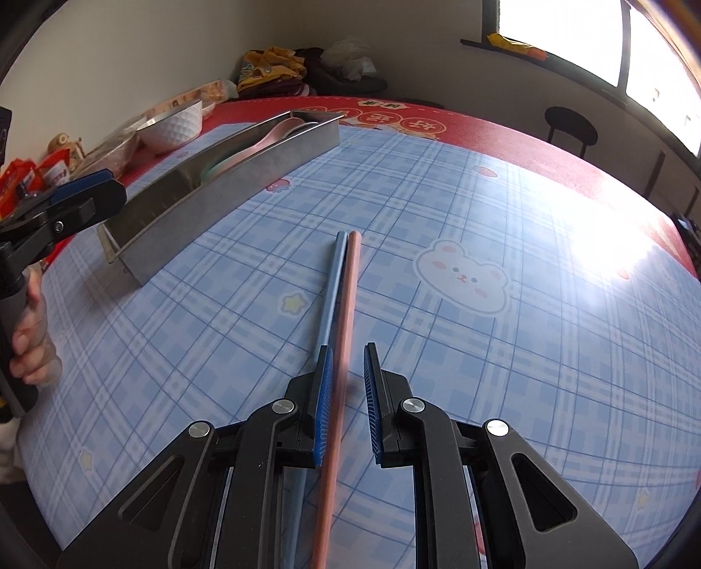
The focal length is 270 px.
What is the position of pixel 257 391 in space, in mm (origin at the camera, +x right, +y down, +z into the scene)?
(-44, 51, 125)

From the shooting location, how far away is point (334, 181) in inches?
9.48

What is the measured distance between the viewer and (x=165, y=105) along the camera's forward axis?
1.631ft

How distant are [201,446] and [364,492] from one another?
7.5 centimetres

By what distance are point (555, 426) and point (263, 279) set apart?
7.76 inches

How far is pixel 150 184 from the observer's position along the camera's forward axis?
0.20 meters

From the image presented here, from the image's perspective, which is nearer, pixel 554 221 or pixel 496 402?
pixel 496 402

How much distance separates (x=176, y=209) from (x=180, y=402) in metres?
0.14

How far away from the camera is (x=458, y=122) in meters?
0.37

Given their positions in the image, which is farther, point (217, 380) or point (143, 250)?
point (143, 250)

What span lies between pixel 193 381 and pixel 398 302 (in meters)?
0.13

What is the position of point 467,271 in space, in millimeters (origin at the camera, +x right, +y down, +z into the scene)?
(80, -13, 165)

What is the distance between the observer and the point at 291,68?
724 mm

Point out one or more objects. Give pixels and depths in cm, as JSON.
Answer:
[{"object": "pink chopstick", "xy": [342, 342], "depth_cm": 13.5}]

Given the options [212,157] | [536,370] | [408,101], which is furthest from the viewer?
[408,101]

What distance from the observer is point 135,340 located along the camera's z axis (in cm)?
14.5

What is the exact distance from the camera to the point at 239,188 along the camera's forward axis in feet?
0.71

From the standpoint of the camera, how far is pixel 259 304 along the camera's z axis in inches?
6.23
